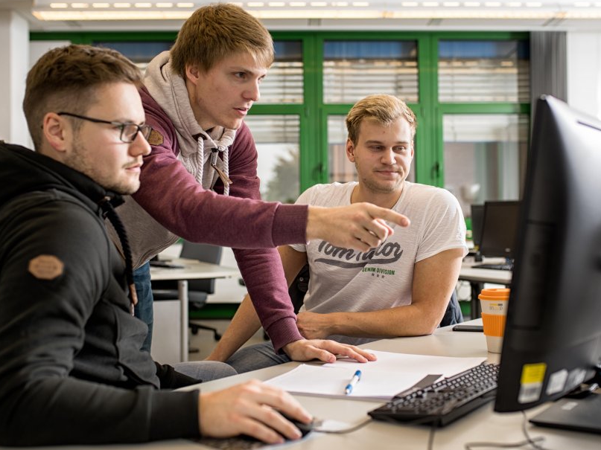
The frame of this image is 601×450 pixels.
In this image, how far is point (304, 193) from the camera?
2.33 metres

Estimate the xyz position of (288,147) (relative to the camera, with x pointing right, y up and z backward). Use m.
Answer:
(-0.12, 0.79, -6.68)

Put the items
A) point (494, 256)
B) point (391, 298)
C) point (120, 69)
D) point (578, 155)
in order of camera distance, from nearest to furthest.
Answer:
1. point (578, 155)
2. point (120, 69)
3. point (391, 298)
4. point (494, 256)

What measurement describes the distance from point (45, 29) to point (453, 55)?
13.5ft

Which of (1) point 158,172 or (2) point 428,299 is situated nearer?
(1) point 158,172

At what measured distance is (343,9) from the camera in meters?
5.73

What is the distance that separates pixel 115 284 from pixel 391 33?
605 cm

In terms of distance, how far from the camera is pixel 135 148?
114 centimetres

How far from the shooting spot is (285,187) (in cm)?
669

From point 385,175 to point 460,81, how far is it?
5.04m

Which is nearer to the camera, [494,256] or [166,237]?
[166,237]

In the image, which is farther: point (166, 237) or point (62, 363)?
point (166, 237)

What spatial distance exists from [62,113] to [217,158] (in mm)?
624

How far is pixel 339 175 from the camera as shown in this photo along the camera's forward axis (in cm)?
670

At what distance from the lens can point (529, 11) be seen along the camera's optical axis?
5.71 meters

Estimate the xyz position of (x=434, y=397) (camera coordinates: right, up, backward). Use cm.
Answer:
(21, -27, -100)

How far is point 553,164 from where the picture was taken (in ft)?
2.44

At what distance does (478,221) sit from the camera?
5076 mm

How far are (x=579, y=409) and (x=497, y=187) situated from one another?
19.9 ft

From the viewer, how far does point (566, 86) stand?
6.52 m

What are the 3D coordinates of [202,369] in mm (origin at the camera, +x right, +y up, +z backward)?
(-231, -340, -1543)

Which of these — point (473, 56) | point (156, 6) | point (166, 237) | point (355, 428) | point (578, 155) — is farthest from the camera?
point (473, 56)

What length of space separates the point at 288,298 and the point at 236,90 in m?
0.53
